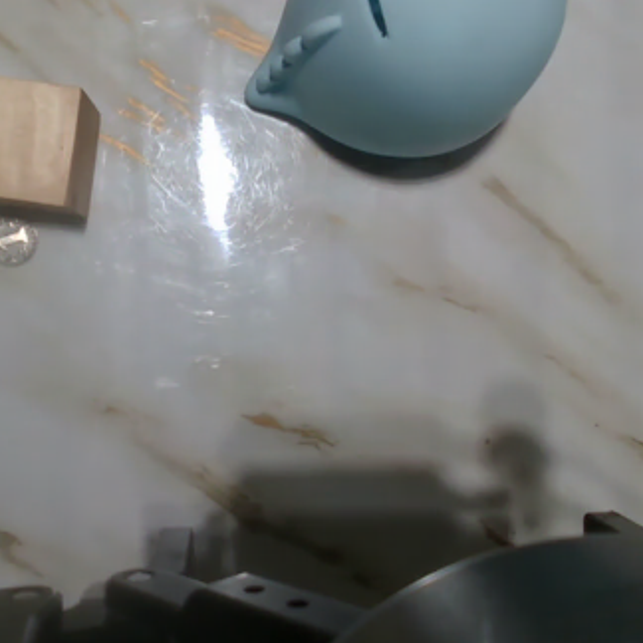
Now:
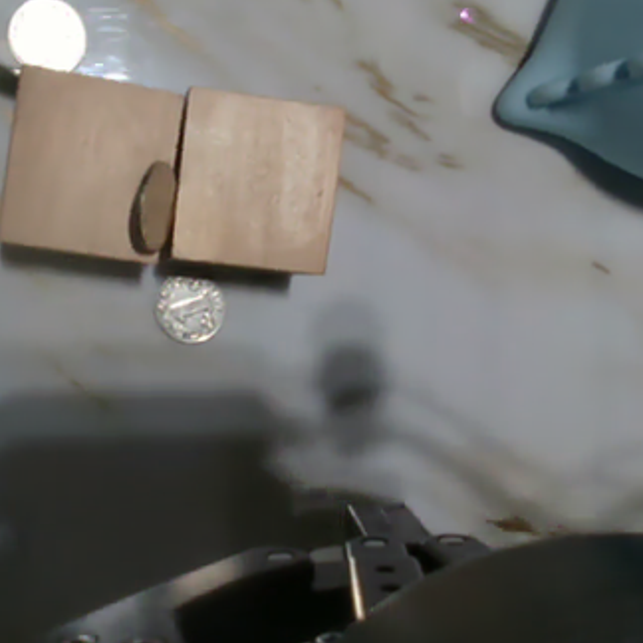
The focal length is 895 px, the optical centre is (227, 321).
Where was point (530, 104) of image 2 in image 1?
[258, 90]
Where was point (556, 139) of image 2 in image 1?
[290, 118]
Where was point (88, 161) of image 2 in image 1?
out of view
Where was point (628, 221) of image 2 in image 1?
[359, 183]
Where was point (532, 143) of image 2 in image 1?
[278, 122]
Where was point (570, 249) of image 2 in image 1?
[310, 204]
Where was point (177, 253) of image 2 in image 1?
out of view
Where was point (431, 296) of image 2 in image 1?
[196, 237]
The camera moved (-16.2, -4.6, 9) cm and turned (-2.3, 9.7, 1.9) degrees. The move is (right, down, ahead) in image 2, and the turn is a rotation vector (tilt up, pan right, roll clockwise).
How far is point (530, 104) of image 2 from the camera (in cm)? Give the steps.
Same point in image 1: (258, 90)
Lens distortion: small
Without the rotation = (258, 90) rotated by (2.3, -9.7, -1.9) degrees = (97, 50)
Parallax in x = 97 - 530 = -433 px
Pixels from centre = 97 - 227 = -130 px
Depth = (focal length * move right - pixels from centre * move ahead) / parallax = (895 * (-16.2) - (-130) * 9) / (-433) = (-14499 - (-1170)) / (-433) = -13329 / (-433) = 30.8 cm
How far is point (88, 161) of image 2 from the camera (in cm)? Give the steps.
Same point in image 1: out of view, so can't triangulate
Estimated depth ≈ 25.4 cm
